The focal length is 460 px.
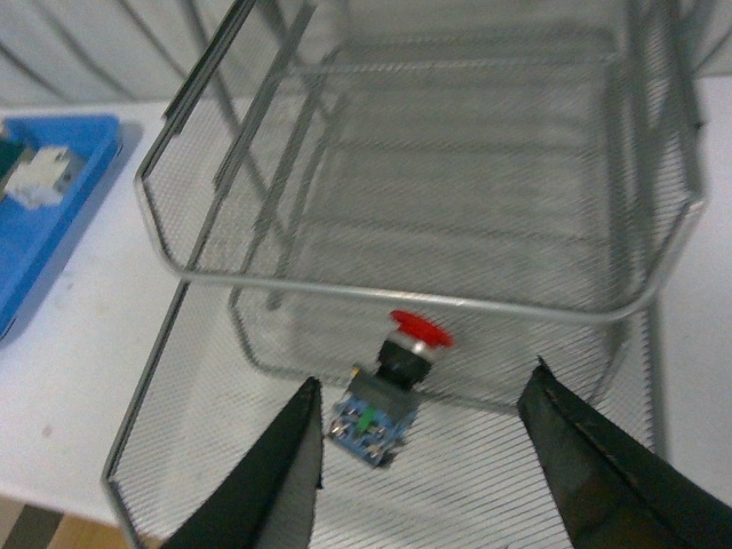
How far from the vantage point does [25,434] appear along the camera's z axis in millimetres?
396

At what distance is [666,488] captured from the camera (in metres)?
0.063

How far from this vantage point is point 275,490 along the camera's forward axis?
69 millimetres

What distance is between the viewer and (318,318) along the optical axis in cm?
37.5

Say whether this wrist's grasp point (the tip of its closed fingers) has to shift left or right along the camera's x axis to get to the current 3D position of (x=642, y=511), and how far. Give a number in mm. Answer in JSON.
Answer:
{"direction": "right", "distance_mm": 32}

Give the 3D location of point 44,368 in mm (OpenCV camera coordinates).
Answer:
(-304, 84, 425)

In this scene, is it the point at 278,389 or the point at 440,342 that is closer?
the point at 440,342

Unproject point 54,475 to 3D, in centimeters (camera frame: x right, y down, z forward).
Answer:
(-25.6, 16.0, 37.0)

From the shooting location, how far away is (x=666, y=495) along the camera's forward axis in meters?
0.062

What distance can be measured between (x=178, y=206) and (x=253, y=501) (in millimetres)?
236

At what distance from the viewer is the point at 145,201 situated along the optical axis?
0.802ft

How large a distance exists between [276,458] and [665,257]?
0.173 meters

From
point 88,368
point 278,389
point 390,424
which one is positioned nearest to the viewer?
point 390,424

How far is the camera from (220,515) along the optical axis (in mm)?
63

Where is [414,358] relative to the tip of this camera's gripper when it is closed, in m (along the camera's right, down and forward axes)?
(0.017, 0.018, 0.138)

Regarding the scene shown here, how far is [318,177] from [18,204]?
0.397m

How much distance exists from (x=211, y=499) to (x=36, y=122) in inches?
27.47

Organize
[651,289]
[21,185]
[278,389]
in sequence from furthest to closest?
[21,185] → [278,389] → [651,289]

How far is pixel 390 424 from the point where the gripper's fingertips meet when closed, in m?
0.135

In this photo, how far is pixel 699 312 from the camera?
1.062ft

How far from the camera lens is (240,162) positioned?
312 millimetres

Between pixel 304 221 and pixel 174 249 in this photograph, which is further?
pixel 304 221

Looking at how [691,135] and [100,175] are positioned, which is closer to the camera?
[691,135]

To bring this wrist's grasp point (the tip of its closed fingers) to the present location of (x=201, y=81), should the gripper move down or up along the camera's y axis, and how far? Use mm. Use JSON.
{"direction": "up", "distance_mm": 148}

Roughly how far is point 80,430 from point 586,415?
16.90 inches

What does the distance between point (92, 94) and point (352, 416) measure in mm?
604

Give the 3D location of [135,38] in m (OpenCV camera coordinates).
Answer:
(-0.254, -0.266, 0.496)
